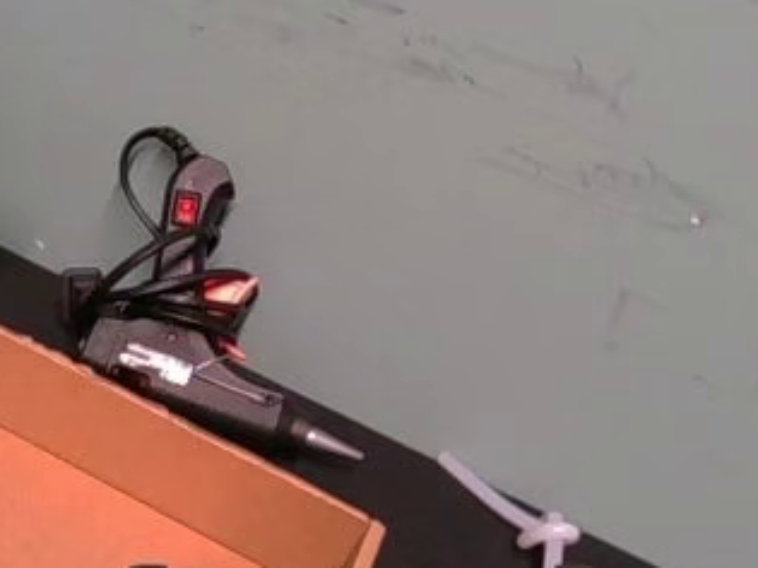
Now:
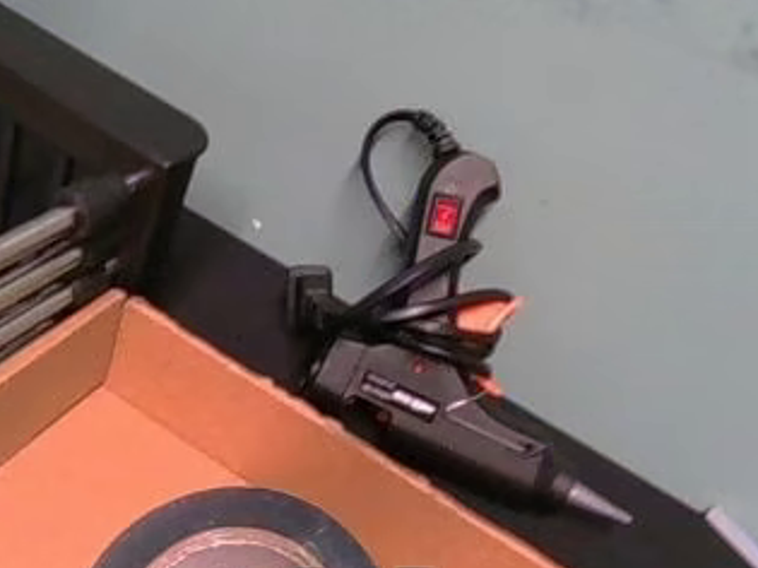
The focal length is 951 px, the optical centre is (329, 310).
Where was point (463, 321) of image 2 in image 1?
[208, 294]
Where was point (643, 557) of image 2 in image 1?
[379, 490]
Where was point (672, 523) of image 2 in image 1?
[404, 464]
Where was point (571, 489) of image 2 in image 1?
[309, 433]
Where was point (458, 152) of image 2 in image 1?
[196, 157]
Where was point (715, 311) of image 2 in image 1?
[417, 276]
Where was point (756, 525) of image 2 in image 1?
[478, 463]
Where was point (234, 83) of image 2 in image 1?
[9, 116]
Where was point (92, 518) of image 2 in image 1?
out of view
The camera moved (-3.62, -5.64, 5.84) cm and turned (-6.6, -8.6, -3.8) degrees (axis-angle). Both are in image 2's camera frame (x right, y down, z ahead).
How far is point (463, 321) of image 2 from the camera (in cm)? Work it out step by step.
Match in image 1: (208, 294)
Lens distortion: small
Corrected for the turn = (208, 294) rotated by (6.6, 8.6, 3.8) degrees = (356, 181)
Disparity in y = 181 - 321 = -140 px
Pixels from centre = 181 - 310 = -129 px
Depth = (focal length × move down - pixels from centre × move ahead) / disparity = (951 × (-5.64) - (-129) × 5.84) / (-140) = (-5363.64 - (-753.36)) / (-140) = -4610.28 / (-140) = 32.9 cm
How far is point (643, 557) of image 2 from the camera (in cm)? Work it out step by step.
Match in image 1: (379, 490)
Lens distortion: small
Corrected for the turn = (379, 490) rotated by (6.6, 8.6, 3.8) degrees = (514, 388)
Disparity in y = 388 - 557 = -169 px
Pixels from centre = 388 - 310 = 78 px
Depth = (focal length × move down - pixels from centre × move ahead) / disparity = (951 × (-5.64) - 78 × 5.84) / (-169) = (-5363.64 - 455.52) / (-169) = -5819.16 / (-169) = 34.4 cm
